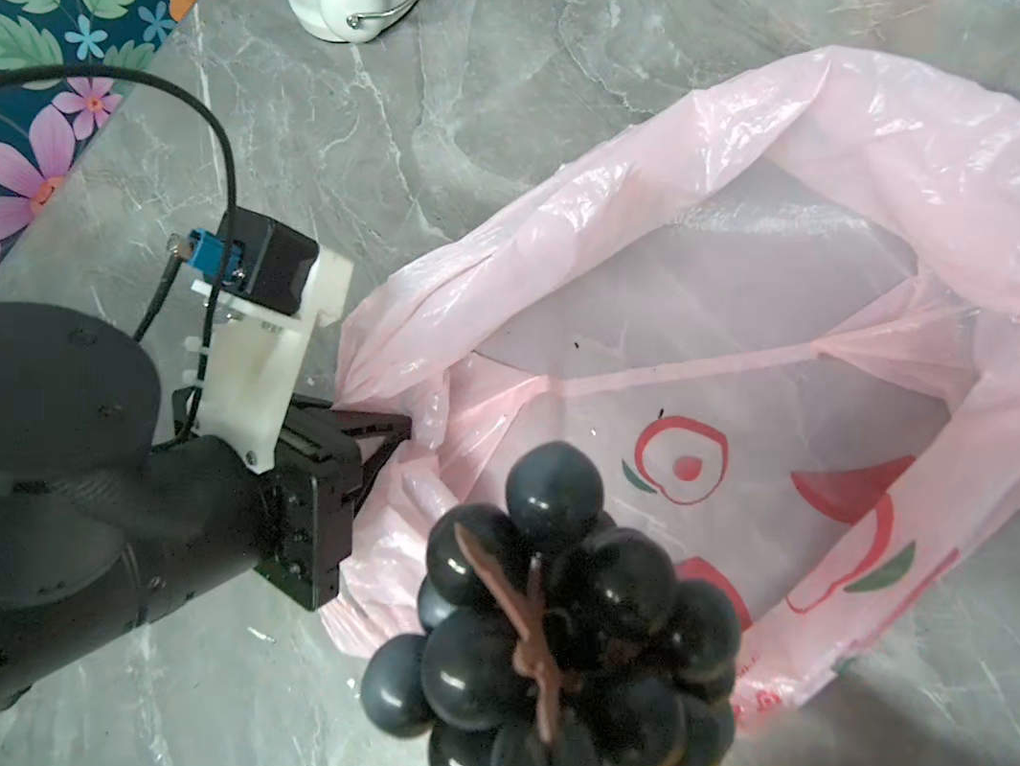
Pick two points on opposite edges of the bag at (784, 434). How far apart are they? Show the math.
Physical span: about 21.8 cm
Edge pixels: (554, 173), (923, 591)
Span in the image = sqrt((923 - 554)^2 + (591 - 173)^2) = 558 px
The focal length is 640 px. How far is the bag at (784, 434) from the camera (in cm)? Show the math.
Depth = focal length * physical span / span in the image = 640 * 21.8 / 558 = 25.0 cm
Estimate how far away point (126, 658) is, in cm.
37.8
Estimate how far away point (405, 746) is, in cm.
33.2
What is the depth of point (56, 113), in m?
0.571
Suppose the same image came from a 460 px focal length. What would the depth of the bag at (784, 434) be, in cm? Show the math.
Depth = focal length * physical span / span in the image = 460 * 21.8 / 558 = 18.0 cm
